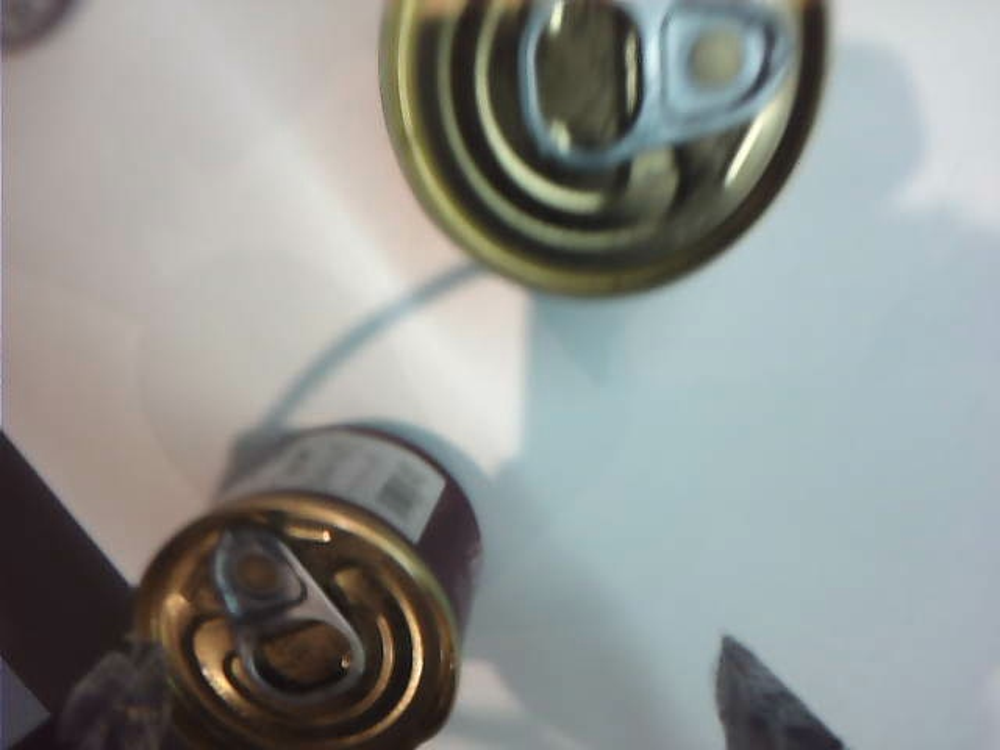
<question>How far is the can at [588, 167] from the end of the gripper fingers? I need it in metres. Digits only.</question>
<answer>0.067</answer>
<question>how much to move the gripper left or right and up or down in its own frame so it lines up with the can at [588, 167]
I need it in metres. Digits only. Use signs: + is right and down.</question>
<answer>(0.019, -0.056)</answer>
